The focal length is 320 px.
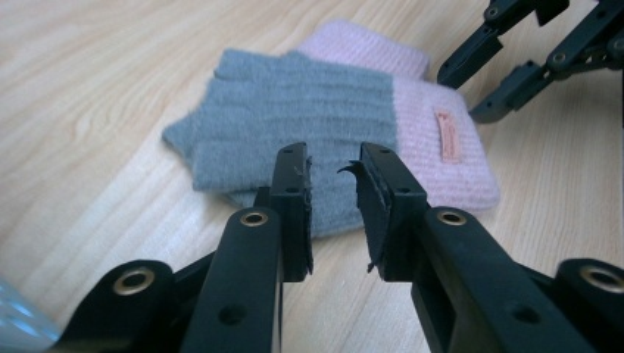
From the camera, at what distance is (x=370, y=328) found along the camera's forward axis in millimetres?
131

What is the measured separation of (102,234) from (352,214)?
11.0 centimetres

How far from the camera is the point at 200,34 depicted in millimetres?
222

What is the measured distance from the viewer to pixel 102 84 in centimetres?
18.3

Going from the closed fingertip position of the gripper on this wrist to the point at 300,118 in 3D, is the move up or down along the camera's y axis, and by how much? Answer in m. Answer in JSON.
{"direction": "up", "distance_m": 0.037}

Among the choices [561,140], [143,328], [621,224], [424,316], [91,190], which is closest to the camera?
[143,328]

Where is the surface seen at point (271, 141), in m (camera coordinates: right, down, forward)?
(-0.020, -0.018, 0.166)

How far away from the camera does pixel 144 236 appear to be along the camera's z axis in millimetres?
139

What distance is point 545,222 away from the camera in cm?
17.2

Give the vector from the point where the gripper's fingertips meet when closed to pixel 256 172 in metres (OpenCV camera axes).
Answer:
(-0.037, -0.008, 0.042)

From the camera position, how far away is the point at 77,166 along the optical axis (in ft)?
0.499

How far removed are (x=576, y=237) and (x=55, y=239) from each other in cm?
25.3

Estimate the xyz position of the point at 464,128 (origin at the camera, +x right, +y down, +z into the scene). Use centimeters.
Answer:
(8.4, -2.6, 17.3)

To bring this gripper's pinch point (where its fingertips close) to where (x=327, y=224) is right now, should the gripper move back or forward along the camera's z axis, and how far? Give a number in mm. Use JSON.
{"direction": "forward", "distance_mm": 32}

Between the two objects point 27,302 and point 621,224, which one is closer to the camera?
point 27,302

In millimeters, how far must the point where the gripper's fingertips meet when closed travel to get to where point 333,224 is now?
37

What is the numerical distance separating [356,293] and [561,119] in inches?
7.91

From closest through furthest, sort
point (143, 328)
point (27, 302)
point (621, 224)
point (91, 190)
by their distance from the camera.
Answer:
1. point (143, 328)
2. point (27, 302)
3. point (91, 190)
4. point (621, 224)

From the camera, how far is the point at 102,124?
16.8cm

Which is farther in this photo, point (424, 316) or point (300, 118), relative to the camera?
point (300, 118)

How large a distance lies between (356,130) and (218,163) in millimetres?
72

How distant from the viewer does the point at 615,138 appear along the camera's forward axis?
0.219m

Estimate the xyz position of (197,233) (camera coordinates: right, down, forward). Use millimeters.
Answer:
(-50, 26, 143)

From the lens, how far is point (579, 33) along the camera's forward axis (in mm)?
155

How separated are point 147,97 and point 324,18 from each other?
0.497 ft

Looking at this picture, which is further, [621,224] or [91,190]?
[621,224]

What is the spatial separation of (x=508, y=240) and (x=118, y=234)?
18.7 centimetres
